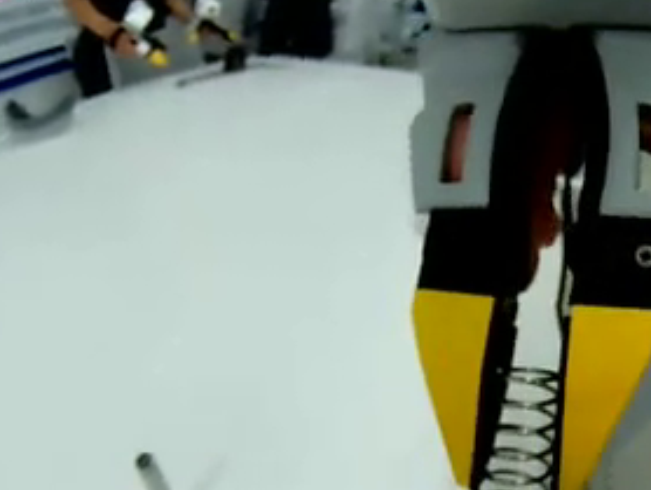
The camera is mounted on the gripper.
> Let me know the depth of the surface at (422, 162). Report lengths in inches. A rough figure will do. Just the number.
5
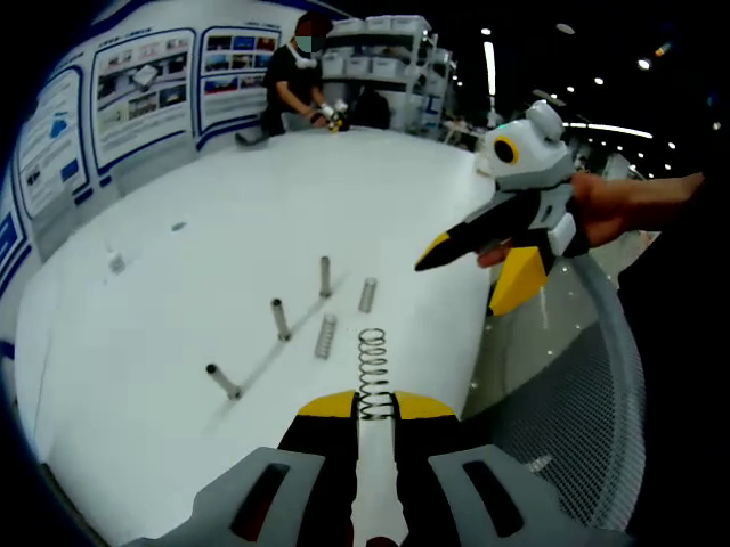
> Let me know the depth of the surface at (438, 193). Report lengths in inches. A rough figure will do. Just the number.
25
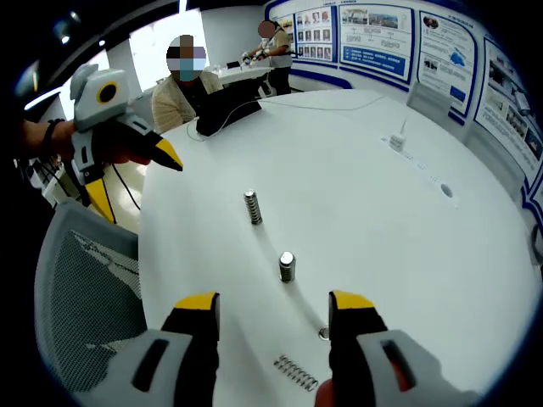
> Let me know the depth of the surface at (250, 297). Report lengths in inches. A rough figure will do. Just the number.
7
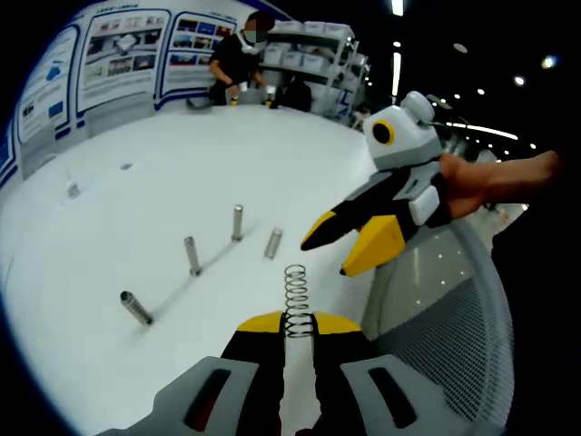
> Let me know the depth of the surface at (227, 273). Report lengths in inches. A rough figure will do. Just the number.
9
